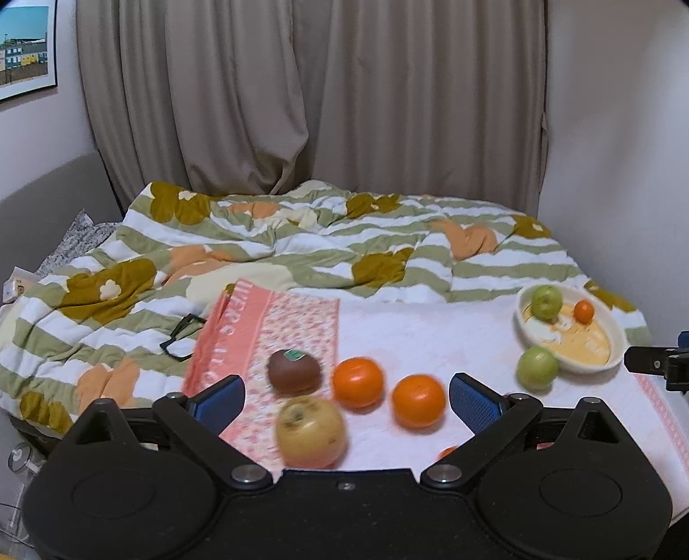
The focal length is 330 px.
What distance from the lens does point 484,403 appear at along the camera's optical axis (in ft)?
0.35

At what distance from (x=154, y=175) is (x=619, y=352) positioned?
178.8 cm

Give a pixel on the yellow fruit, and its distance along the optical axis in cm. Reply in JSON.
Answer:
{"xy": [311, 431], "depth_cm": 26.9}

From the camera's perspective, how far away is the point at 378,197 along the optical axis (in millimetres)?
1432

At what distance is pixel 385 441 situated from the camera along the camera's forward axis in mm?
315

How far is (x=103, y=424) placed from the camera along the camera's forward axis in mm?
73

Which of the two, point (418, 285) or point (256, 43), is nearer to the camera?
point (418, 285)

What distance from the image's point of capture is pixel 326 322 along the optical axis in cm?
47.6

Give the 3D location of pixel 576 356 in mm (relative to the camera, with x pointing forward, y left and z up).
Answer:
(387, -337, -105)

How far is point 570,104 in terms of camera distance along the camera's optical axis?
999 millimetres

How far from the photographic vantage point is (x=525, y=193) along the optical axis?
143.8 cm

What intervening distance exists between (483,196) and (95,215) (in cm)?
191.4

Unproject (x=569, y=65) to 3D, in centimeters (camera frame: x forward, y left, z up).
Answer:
(92.5, -92.2, 91.6)

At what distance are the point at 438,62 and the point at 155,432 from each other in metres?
1.55

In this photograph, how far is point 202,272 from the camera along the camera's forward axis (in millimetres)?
864

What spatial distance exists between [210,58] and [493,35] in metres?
1.22

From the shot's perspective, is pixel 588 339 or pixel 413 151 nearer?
pixel 588 339

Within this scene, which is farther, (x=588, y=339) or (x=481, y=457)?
(x=588, y=339)
